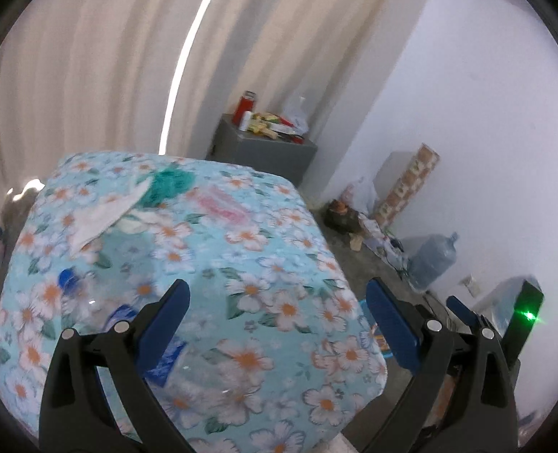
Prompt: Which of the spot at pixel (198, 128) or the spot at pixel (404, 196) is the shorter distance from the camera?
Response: the spot at pixel (198, 128)

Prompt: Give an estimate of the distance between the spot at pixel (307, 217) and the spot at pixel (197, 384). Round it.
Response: 42 cm

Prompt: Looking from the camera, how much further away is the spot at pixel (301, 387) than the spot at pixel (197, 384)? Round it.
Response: 4 cm

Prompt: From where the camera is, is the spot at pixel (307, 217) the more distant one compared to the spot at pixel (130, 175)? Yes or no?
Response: yes

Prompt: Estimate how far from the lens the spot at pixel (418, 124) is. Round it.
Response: 134 cm

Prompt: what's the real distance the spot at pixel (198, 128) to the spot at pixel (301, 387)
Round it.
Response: 122 cm

